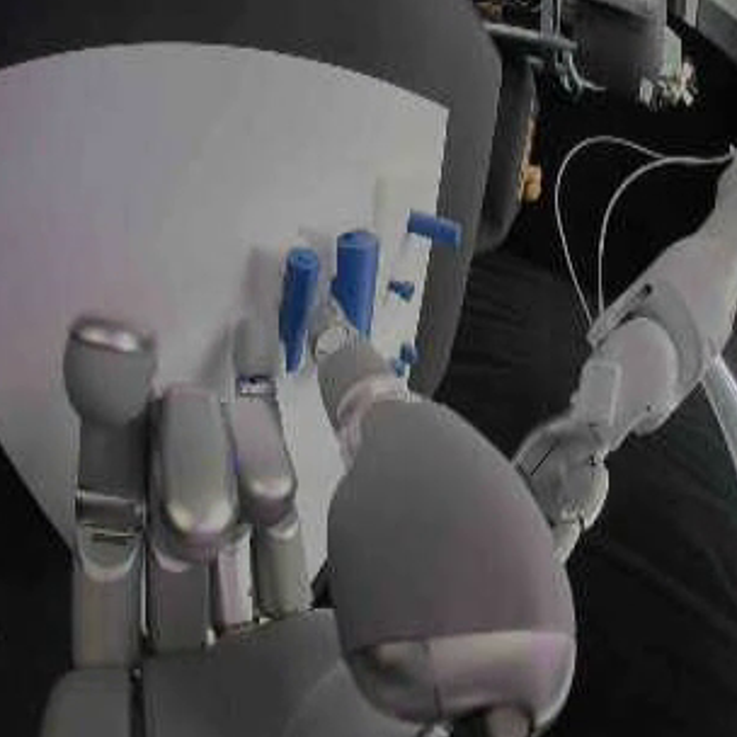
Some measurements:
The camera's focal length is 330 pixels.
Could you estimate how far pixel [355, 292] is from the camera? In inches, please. 6.8
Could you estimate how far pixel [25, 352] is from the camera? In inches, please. 2.3
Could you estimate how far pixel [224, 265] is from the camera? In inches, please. 4.9
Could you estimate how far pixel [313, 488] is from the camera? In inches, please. 10.6
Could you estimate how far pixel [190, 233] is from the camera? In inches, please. 4.1
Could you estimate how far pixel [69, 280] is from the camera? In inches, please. 2.7
